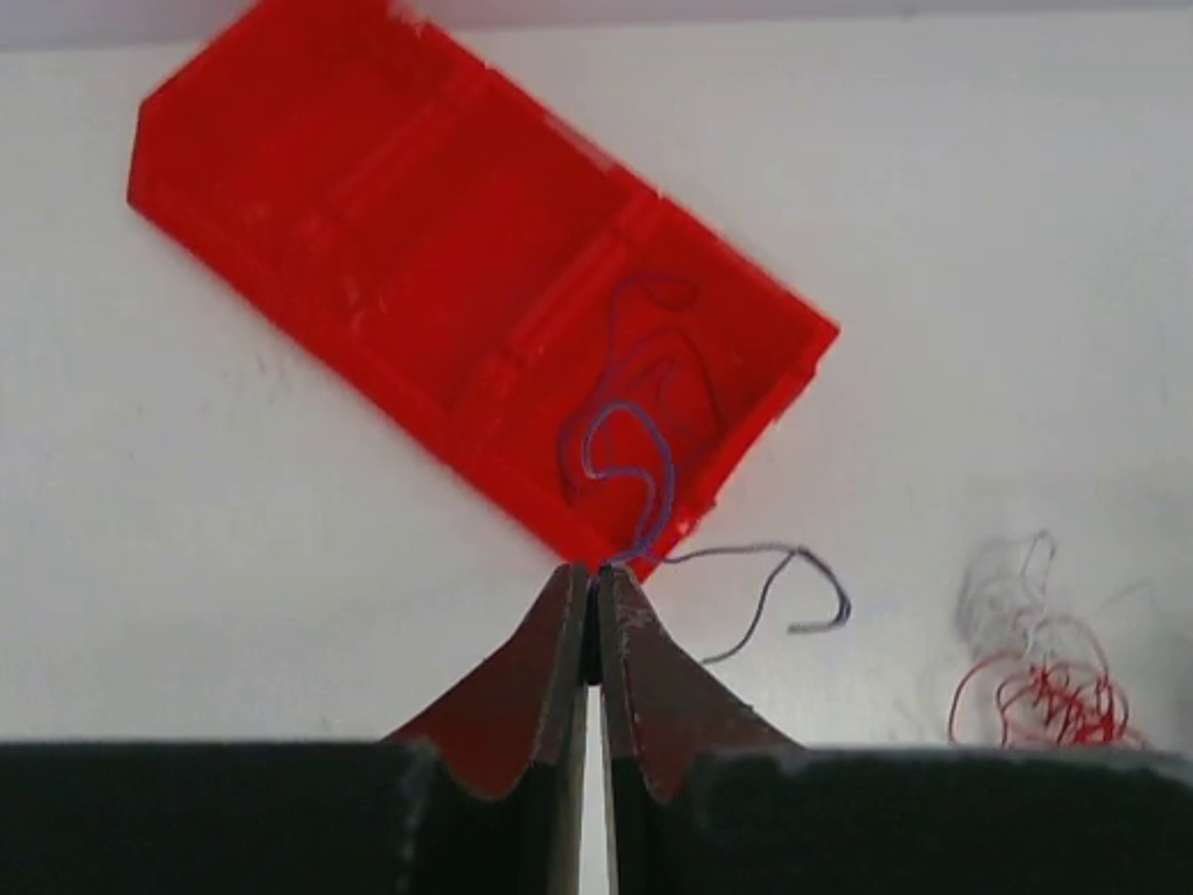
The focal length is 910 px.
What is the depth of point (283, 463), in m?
0.505
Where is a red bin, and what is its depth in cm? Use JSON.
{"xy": [414, 212], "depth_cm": 50.7}
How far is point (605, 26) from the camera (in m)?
0.593
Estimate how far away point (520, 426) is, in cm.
50.0
